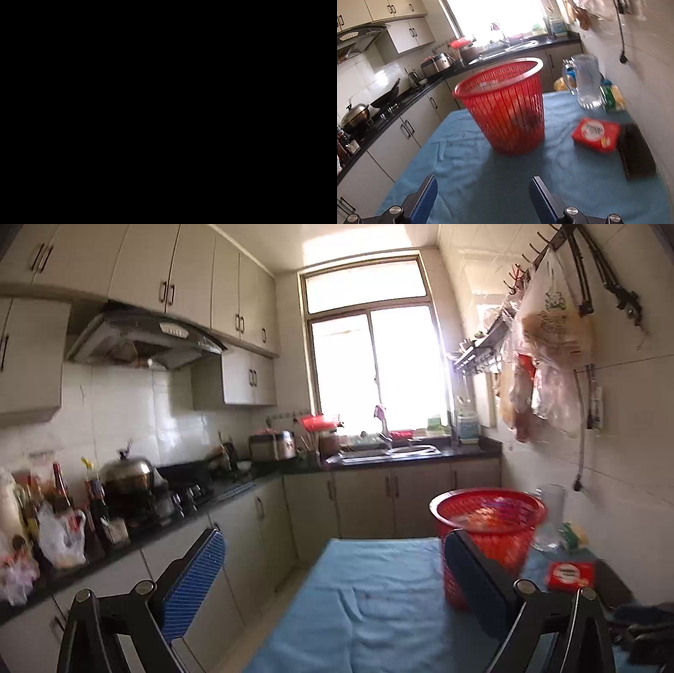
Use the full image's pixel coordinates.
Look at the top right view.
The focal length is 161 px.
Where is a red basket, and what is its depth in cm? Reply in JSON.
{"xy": [503, 107], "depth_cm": 28.0}
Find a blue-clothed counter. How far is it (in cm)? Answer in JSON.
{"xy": [485, 169], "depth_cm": 37.3}
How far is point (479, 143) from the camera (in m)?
0.47
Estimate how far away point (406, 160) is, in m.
1.15
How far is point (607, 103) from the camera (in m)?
0.34
